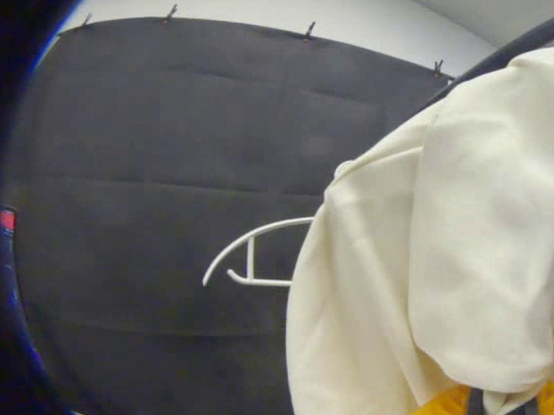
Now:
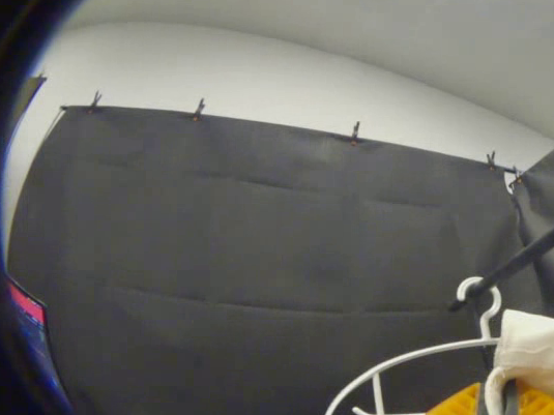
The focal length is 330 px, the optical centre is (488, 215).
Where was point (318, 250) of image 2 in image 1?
[249, 137]
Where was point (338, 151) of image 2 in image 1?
[288, 46]
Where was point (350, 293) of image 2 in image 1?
[270, 177]
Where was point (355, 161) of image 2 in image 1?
[302, 56]
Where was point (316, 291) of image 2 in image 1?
[241, 173]
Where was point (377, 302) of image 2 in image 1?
[292, 187]
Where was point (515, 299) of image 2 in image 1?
hidden
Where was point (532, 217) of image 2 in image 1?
hidden
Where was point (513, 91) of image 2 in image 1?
[484, 7]
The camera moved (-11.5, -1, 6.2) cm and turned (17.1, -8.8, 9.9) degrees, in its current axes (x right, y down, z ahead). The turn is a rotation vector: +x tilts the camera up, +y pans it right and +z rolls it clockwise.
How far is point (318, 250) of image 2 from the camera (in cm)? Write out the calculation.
Same point in image 1: (249, 137)
Lens distortion: too large to triangulate
Estimated depth ≈ 78.0 cm
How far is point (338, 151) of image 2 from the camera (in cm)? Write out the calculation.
Same point in image 1: (288, 46)
Lens distortion: too large to triangulate
Estimated depth ≈ 104.4 cm
